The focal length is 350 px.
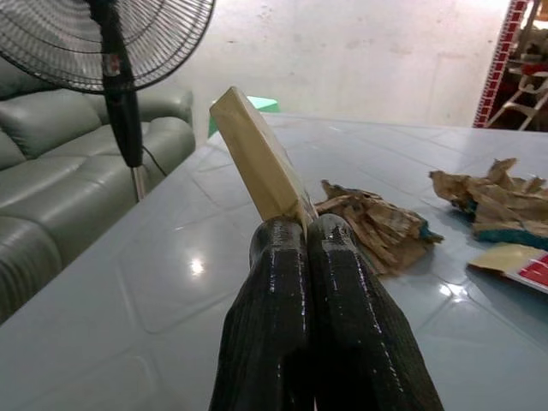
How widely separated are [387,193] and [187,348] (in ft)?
1.000

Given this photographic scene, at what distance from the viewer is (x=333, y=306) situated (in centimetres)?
6.3

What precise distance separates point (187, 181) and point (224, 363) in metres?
0.391

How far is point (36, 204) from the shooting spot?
96.2 cm

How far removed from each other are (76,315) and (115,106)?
0.563 metres

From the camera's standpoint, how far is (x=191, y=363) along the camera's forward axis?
0.675 ft

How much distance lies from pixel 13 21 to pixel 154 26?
21.2 cm

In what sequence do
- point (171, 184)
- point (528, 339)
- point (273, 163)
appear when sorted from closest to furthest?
point (273, 163) → point (528, 339) → point (171, 184)

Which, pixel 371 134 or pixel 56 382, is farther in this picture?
pixel 371 134

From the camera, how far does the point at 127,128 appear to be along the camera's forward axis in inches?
28.40

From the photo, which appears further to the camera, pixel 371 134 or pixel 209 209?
pixel 371 134

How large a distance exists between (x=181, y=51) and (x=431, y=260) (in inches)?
21.31

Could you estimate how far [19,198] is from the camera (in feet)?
3.288

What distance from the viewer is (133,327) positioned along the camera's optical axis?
227 millimetres

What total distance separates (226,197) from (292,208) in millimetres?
295

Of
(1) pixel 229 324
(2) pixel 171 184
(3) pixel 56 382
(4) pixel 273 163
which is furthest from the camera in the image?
(2) pixel 171 184

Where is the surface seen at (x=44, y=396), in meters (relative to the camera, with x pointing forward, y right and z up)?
(0.185, -0.124, -0.100)

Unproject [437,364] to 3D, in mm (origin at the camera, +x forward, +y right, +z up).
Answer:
(212, 98, -96)

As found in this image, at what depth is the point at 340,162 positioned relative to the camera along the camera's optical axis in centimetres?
51.8

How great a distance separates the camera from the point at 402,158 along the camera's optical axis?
0.546 meters

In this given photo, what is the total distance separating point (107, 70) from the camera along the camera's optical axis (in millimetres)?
664

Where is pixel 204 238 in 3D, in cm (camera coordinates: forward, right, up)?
(32.4, -6.8, -2.9)

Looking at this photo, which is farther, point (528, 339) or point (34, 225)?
point (34, 225)
